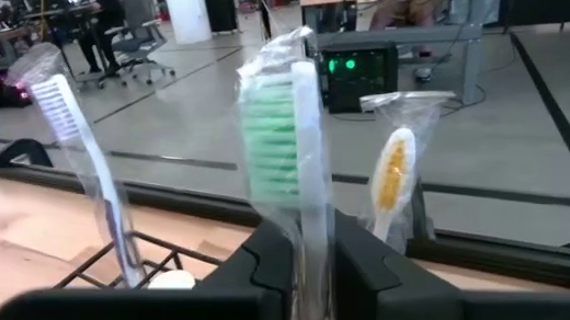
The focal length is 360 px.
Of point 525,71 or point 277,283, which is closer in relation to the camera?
point 277,283

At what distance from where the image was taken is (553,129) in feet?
7.21

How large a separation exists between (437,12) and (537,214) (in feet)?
6.26

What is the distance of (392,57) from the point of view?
2608mm

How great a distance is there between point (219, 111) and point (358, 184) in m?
1.73

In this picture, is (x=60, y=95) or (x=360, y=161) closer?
(x=60, y=95)

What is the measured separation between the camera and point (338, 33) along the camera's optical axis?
9.258ft

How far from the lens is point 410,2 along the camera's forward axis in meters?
2.97

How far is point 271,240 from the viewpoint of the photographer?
0.256 ft

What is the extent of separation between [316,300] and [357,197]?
1808 millimetres

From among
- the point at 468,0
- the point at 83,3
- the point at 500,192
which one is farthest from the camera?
the point at 83,3

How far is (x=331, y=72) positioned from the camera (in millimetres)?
2801

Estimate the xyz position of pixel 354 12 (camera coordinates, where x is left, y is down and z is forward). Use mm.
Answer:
(-593, -1261, 3047)

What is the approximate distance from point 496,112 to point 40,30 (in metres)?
4.99

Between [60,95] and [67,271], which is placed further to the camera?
[67,271]

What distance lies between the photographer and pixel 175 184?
85.64 inches

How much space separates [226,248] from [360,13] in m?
3.24

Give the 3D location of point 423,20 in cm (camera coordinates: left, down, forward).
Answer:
(-111.2, -112.3, 287.9)

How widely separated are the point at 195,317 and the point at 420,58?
3422mm

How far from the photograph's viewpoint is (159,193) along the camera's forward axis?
0.41 m

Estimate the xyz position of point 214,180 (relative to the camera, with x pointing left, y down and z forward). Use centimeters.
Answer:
(43.3, 12.4, 216.1)

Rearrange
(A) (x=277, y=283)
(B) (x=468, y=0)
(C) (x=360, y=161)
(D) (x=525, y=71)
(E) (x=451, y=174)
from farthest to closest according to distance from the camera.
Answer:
1. (D) (x=525, y=71)
2. (B) (x=468, y=0)
3. (C) (x=360, y=161)
4. (E) (x=451, y=174)
5. (A) (x=277, y=283)

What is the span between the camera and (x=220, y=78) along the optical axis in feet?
13.84
